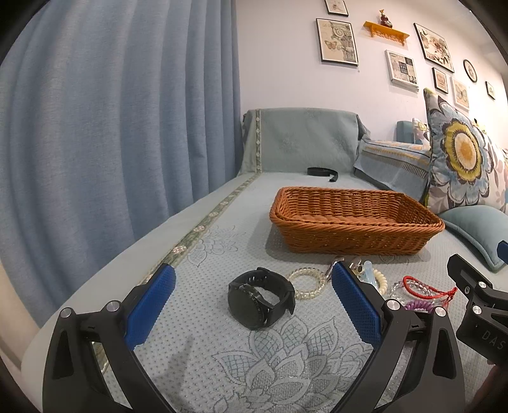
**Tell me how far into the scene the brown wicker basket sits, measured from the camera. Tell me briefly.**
I'd say 0.380 m.

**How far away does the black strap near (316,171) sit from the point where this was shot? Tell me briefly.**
It's roughly 1.084 m from the lens.

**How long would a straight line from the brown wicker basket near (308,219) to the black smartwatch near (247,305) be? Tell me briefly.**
Around 0.257 m.

